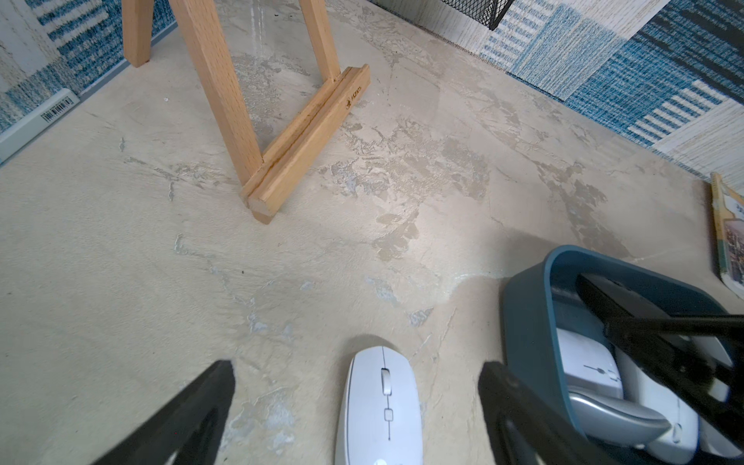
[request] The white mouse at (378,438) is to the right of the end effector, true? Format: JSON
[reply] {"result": true}
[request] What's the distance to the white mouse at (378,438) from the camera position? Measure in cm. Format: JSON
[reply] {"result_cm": 17}
